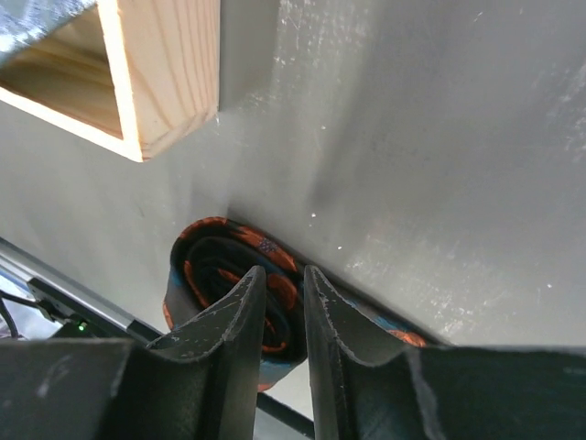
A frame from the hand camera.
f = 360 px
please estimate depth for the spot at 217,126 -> 16.6 centimetres from the camera.
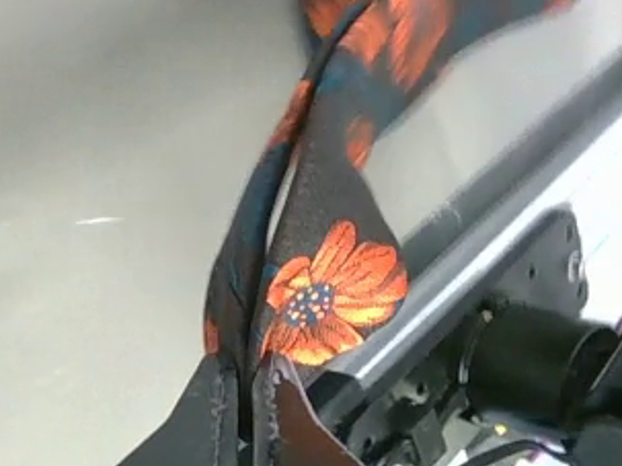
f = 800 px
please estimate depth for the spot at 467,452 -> 43.9 centimetres from the camera.
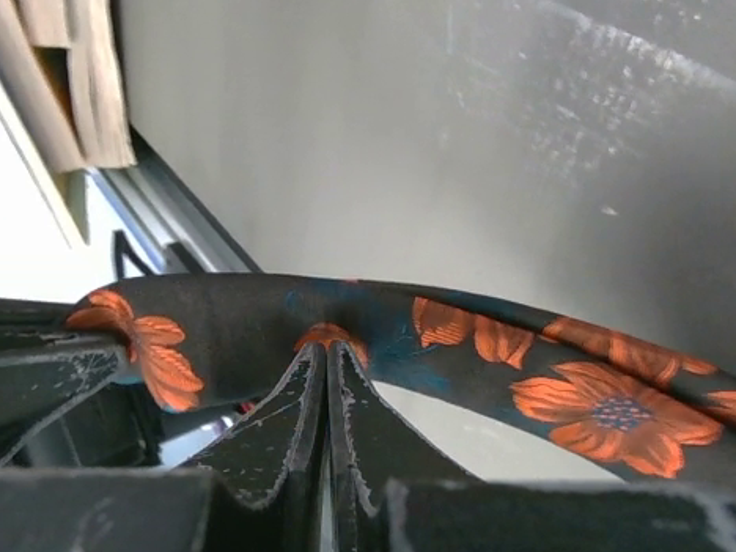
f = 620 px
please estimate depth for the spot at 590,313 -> 18.5 centimetres from the camera.
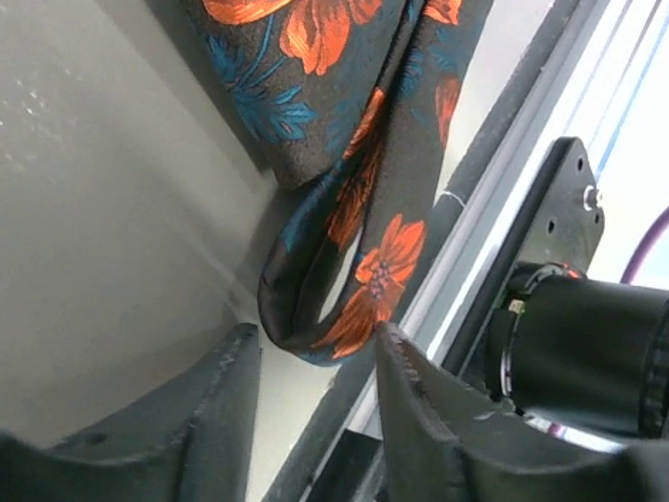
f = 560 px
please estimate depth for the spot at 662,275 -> 44.6 centimetres from the camera.
